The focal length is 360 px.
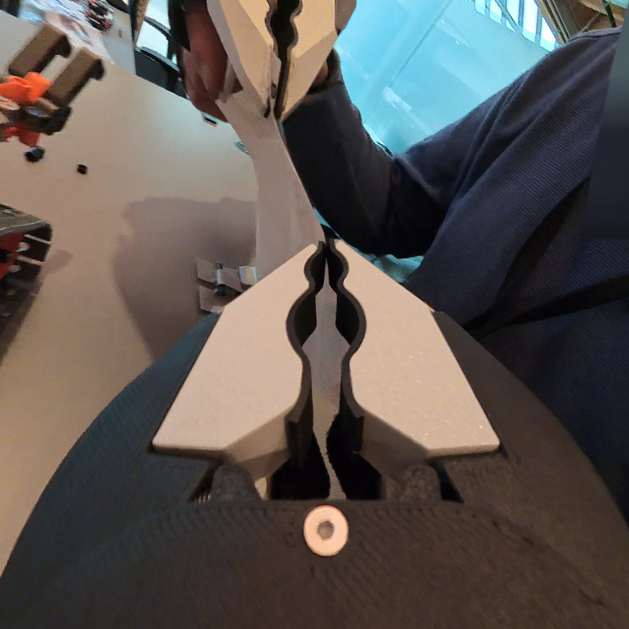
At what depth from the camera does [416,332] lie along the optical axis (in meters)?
0.089

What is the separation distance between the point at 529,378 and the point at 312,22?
26.6 centimetres

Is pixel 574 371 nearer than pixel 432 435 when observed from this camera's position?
No

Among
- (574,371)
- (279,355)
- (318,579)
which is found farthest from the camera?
(574,371)

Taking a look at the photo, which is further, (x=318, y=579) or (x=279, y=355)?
(x=279, y=355)

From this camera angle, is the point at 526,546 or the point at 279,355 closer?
the point at 526,546

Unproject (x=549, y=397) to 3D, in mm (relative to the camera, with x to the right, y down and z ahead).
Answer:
(166, 58, 253)

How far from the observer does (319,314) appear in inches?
6.22

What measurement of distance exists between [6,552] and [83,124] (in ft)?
1.103

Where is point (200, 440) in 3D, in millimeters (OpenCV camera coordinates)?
(-20, 22, 68)

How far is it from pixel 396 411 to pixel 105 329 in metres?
0.205

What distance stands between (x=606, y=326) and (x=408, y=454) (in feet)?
0.790

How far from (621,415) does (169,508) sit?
0.267m

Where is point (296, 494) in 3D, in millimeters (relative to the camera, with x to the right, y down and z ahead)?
(-10, 104, 223)

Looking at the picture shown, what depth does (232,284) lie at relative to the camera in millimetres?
292

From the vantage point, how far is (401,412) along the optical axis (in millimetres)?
71

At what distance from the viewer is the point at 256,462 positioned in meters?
0.071

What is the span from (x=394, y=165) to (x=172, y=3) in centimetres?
29.7

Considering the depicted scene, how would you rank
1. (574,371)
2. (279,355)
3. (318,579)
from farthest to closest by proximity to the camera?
(574,371) → (279,355) → (318,579)

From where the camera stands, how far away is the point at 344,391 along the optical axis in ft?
0.248

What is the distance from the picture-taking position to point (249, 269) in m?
0.325

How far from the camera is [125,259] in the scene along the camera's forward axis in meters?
0.261

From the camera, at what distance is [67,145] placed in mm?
299
